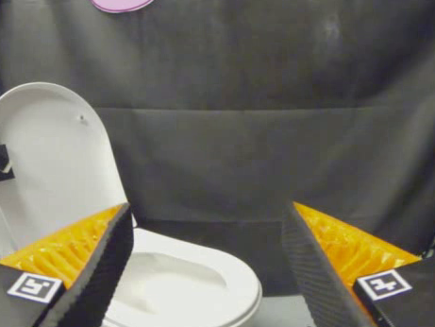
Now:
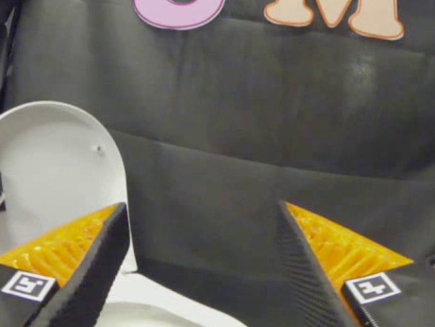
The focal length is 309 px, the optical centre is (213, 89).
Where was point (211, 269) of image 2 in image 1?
[209, 216]
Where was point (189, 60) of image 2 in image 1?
[145, 34]
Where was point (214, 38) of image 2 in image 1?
[162, 11]
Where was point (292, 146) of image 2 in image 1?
[247, 90]
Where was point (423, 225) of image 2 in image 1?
[391, 149]
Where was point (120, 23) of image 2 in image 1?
[81, 15]
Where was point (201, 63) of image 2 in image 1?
[156, 35]
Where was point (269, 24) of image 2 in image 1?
out of view
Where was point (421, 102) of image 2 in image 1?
[355, 35]
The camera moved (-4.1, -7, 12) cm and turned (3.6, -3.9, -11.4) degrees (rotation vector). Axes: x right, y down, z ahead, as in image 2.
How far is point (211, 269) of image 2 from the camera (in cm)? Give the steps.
In image 1: (209, 216)
Lens distortion: too large to triangulate
Estimated depth ~ 66.6 cm
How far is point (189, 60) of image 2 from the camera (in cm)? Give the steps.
In image 1: (145, 34)
Lens distortion: too large to triangulate
Estimated depth ~ 72.6 cm
